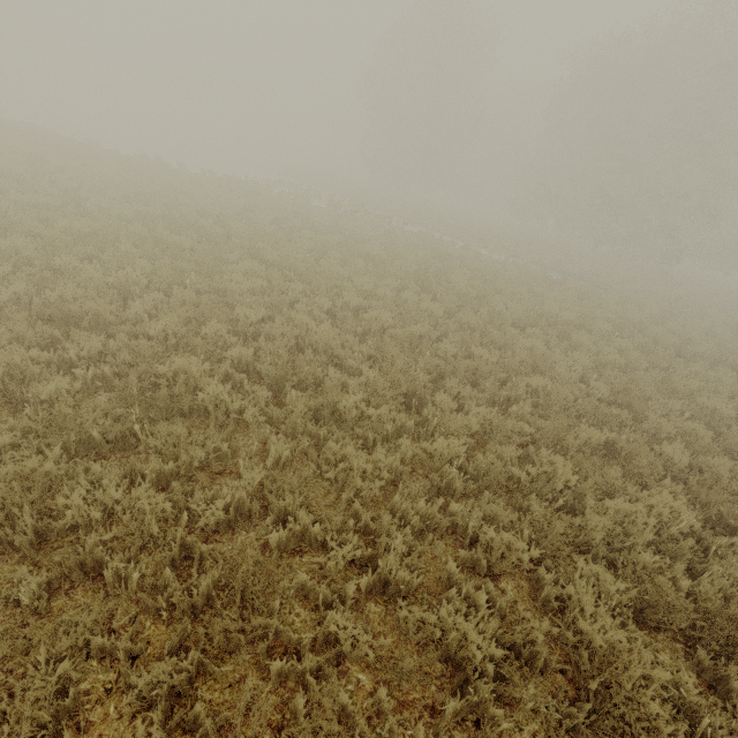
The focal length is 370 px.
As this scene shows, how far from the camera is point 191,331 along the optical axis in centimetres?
631

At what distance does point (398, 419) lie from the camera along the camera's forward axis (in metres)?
5.34

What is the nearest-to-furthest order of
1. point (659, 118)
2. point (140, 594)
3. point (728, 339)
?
point (140, 594)
point (728, 339)
point (659, 118)

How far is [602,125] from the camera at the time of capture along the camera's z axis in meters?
29.3

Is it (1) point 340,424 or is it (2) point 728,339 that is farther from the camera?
(2) point 728,339

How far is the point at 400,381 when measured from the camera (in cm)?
618

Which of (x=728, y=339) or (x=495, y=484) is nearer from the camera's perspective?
(x=495, y=484)

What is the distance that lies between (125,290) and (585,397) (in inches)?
379

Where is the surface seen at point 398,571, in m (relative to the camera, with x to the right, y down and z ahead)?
(0.27, 1.85, 3.38)

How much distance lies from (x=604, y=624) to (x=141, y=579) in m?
3.87

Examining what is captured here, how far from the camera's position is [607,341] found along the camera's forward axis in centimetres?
1097

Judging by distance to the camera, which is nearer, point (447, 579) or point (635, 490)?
point (447, 579)

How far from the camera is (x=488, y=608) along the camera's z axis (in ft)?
11.9

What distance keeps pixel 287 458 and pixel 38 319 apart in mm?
4846

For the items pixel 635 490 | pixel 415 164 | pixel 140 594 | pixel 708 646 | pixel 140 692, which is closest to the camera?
pixel 140 692

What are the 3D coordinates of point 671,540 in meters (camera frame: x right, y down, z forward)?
(4.08, 2.31, 4.97)

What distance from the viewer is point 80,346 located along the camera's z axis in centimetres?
518

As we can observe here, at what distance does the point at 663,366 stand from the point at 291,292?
33.3ft

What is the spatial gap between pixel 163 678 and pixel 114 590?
881 mm
